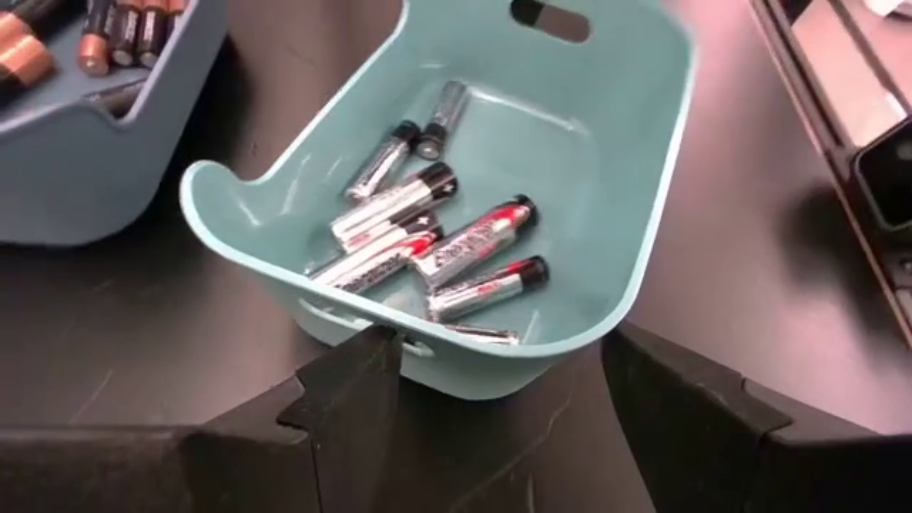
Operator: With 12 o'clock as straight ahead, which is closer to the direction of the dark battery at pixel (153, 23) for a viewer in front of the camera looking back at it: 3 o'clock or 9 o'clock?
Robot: 3 o'clock.
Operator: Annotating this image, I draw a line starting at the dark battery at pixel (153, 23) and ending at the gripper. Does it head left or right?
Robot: Right.
